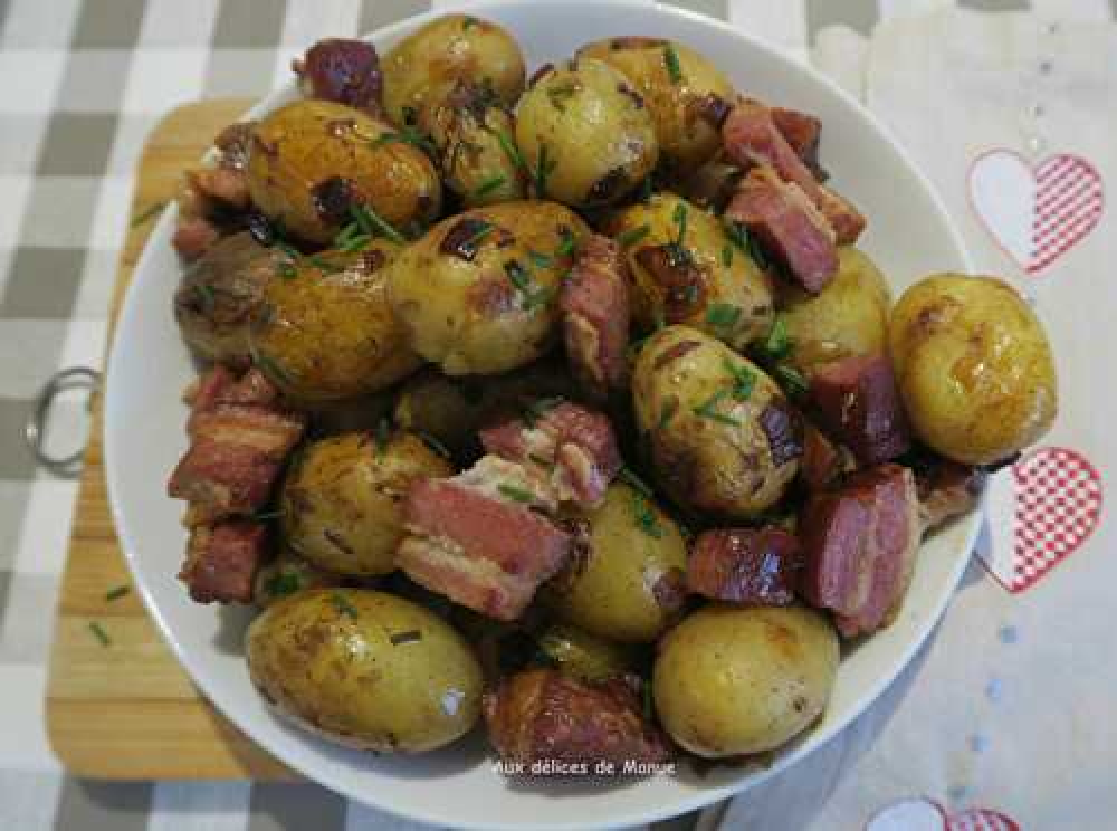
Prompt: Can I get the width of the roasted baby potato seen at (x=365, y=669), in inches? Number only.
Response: 1.6

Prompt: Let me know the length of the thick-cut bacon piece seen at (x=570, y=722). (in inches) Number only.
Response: 1.9

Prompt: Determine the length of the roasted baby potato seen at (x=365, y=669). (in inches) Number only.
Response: 2.4

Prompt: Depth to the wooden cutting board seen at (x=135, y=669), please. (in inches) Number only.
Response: 19.1

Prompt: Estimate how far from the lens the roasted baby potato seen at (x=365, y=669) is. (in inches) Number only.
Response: 15.2

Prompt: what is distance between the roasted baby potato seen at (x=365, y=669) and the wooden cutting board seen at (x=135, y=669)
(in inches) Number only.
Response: 5.1

